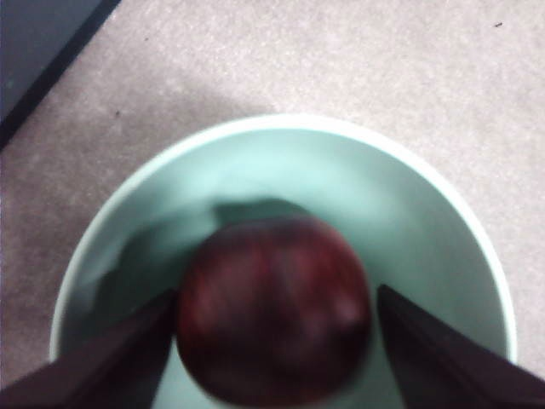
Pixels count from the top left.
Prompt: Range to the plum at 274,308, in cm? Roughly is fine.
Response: 9 cm or so.

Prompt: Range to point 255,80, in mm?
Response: Estimated at 170 mm.

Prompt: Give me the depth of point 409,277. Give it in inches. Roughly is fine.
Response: Its depth is about 5 in.

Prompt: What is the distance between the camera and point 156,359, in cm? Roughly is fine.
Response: Somewhere near 10 cm.

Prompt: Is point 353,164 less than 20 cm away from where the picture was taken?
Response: Yes

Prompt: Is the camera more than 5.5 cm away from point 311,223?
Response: Yes

